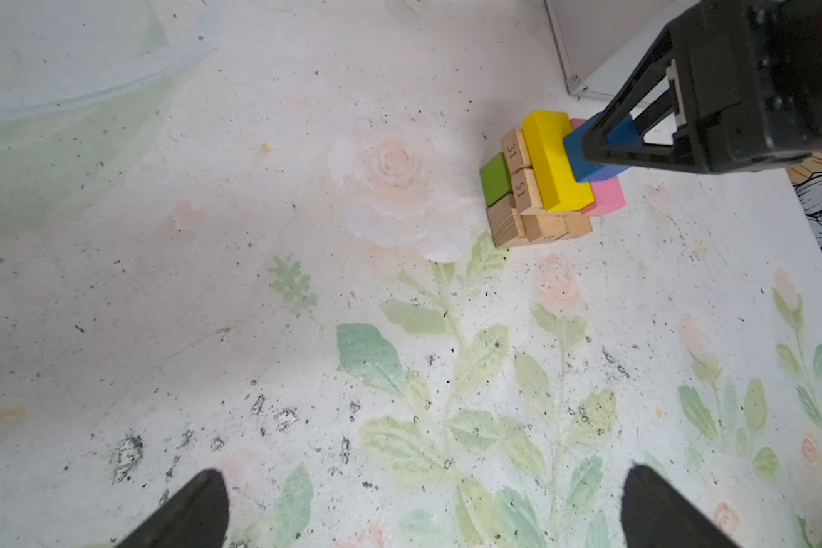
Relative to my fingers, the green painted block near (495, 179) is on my right.
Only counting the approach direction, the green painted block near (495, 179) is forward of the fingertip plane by 24.4 centimetres.
